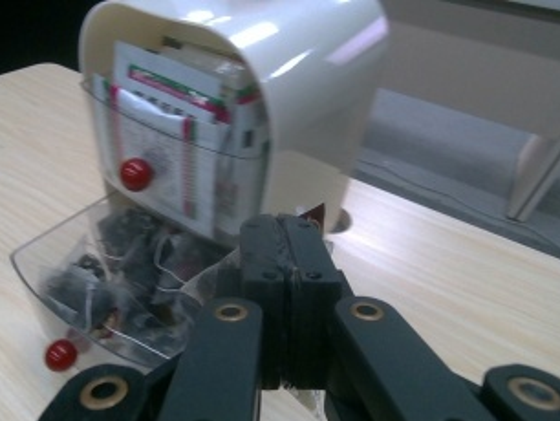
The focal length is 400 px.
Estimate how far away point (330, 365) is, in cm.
7.8
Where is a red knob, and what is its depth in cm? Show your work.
Location: (136, 172)
Opposite edges: (124, 162), (147, 186)
Size in the image = √((147 - 124)² + (186 - 162)²) = 33 px
Actual size ≈ 1.6 cm
Distance = focal length × actual size / size in the image = 400 × 1.6 / 33 = 19.4 cm
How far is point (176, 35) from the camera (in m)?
0.23
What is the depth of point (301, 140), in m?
0.19
